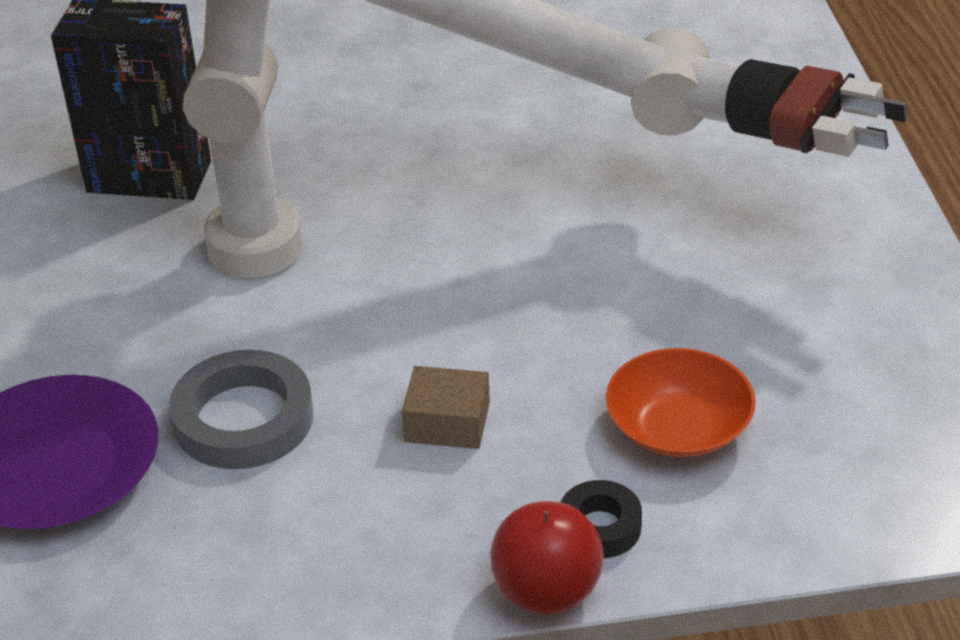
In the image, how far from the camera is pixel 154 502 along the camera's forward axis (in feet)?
4.588

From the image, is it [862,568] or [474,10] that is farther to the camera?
[474,10]

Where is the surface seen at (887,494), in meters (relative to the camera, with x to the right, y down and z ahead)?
(0.313, 0.134, 1.380)

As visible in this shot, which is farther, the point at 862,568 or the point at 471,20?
the point at 471,20

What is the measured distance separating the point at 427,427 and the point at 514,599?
0.196 metres

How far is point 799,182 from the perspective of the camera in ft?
5.500

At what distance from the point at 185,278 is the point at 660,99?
1.471 ft

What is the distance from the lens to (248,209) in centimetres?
156.4

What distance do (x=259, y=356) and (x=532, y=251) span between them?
279 millimetres

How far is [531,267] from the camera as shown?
1.597 meters

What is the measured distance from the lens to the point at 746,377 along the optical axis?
1.436 meters

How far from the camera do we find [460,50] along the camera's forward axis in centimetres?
186.3

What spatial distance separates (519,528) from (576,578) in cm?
5.3

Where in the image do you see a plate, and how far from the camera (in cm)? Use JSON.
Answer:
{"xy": [70, 448], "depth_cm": 144.0}

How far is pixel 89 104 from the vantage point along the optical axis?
5.342 feet

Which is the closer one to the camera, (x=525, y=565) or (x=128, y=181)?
(x=525, y=565)

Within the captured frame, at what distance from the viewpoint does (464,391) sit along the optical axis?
1429 millimetres

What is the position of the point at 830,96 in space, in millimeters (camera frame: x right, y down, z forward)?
(290, -185, 1487)
